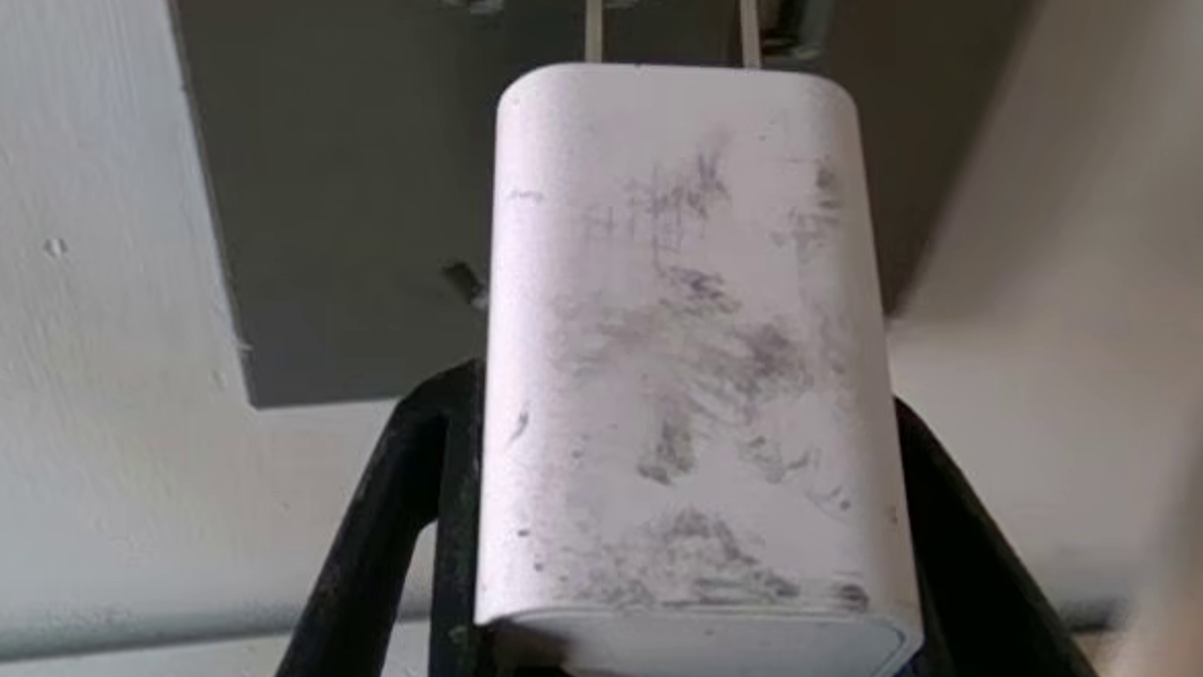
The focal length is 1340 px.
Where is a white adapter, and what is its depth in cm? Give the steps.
Location: (694, 516)
Edge pixels: (483, 436), (895, 436)
Apparent size = 895 - 483 = 412 px
Physical size ≈ 3.0 cm
Distance from the camera = focal length · physical size / apparent size = 1340 · 3.0 / 412 = 9.8 cm
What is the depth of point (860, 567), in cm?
9.1
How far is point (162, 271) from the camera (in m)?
0.169
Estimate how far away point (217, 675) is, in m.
0.241
